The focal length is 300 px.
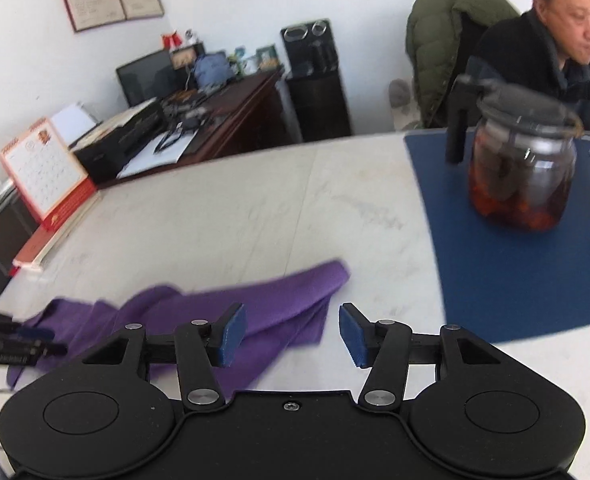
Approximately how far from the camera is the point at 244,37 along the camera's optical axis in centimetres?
157.9

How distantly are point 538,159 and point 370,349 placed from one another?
0.242 metres

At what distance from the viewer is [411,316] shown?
0.758 feet

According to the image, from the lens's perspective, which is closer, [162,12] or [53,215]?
[53,215]

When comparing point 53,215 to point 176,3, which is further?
point 176,3

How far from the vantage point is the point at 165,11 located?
57.87 inches

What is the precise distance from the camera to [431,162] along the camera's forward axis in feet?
1.253

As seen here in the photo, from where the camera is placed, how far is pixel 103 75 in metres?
1.087

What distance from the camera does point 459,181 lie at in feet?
1.099

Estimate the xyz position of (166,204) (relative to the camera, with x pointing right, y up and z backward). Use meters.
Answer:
(-0.233, 0.065, -0.504)

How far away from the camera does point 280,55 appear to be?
162.1 centimetres

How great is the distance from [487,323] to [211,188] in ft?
1.475

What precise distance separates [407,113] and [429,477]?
197.8 centimetres

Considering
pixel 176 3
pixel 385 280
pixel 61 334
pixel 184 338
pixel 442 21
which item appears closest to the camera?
pixel 184 338

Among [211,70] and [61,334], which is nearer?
[61,334]

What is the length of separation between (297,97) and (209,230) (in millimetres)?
1401

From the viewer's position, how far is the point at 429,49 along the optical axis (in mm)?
851

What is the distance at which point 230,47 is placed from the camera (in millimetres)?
1636

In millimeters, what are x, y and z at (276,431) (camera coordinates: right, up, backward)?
(-3, -35, -47)

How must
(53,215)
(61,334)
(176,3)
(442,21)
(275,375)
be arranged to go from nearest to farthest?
(275,375) < (61,334) < (53,215) < (442,21) < (176,3)

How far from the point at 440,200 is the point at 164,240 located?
0.381m

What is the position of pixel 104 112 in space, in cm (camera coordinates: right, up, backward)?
(-90.0, 60.3, -111.9)

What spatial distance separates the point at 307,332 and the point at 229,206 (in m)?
0.253
